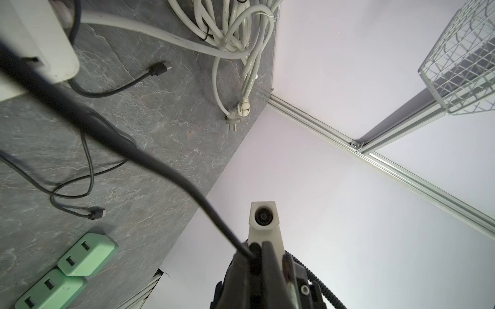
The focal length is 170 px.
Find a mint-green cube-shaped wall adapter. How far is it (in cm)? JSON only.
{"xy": [85, 259], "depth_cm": 20.7}
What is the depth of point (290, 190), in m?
0.65
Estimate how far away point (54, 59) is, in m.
0.10
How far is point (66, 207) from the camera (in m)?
0.18
